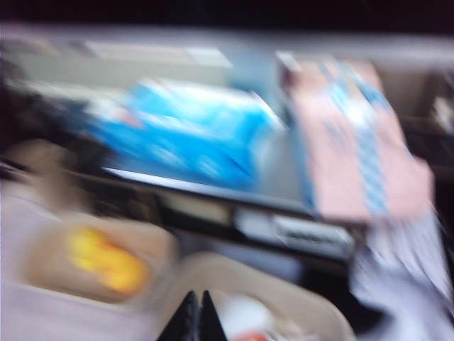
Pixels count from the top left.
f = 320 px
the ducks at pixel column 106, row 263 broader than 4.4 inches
no

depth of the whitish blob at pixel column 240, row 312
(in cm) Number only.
37.2

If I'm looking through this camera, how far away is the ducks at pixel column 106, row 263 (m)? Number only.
0.387

